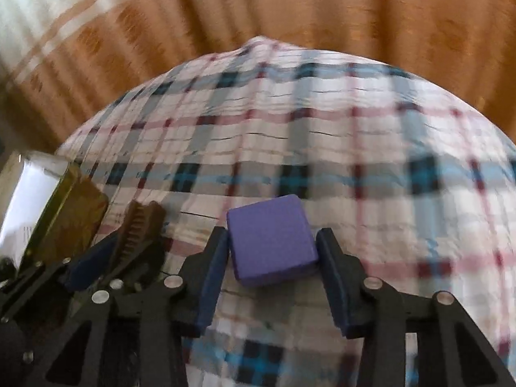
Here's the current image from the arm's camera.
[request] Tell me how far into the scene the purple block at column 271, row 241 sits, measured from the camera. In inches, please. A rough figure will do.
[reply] Roughly 4 inches.
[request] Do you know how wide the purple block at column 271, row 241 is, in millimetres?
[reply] Roughly 37 millimetres.
